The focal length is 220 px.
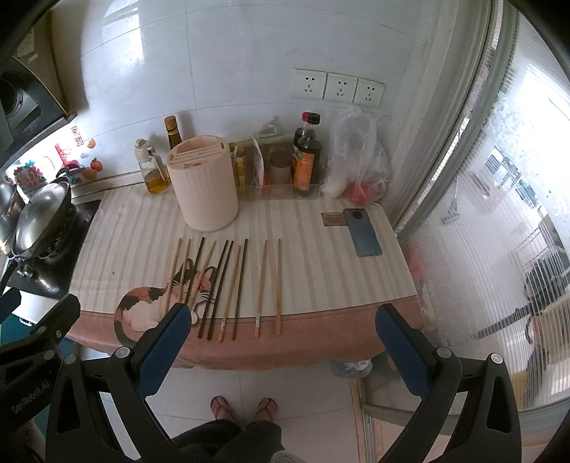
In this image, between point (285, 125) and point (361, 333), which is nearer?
point (361, 333)

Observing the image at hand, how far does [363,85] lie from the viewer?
1.569 feet

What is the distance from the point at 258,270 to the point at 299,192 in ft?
0.880

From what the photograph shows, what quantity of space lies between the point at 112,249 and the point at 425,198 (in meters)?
0.964

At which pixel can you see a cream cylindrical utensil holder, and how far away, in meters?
[202, 185], 0.430 meters

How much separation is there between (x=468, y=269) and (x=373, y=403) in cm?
83.2

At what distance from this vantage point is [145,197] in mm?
602

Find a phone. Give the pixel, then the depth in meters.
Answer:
[361,231], 0.593 meters

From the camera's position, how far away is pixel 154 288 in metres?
0.451

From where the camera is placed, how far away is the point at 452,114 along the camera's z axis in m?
0.363

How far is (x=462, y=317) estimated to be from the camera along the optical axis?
431 millimetres

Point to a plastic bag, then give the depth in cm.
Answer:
(356,157), 53.2 cm

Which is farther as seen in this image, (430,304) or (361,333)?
(430,304)

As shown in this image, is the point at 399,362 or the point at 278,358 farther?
the point at 278,358

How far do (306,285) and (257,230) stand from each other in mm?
190

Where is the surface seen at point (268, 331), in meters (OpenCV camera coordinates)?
(-0.036, 0.190, 0.435)

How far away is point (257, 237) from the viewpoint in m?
0.558

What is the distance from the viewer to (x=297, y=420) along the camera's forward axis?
86.9 cm

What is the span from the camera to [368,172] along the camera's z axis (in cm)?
56.4

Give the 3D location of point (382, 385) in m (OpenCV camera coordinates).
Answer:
(0.433, 0.653, 0.759)
